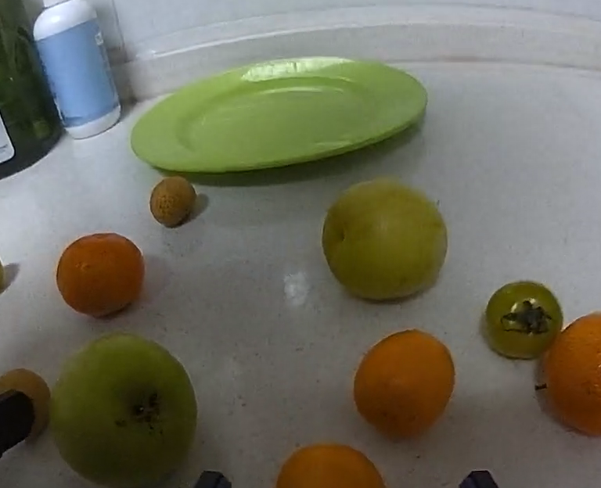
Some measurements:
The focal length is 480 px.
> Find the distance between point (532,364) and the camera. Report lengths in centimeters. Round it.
Estimated at 16 cm.
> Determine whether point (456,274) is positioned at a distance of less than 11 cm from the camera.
No.
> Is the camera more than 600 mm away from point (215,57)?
No.
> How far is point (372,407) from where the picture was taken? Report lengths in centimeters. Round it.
I'd say 14 cm.
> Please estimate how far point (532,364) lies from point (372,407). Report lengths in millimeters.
Looks like 70 mm.
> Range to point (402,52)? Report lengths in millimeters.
472 mm or so.
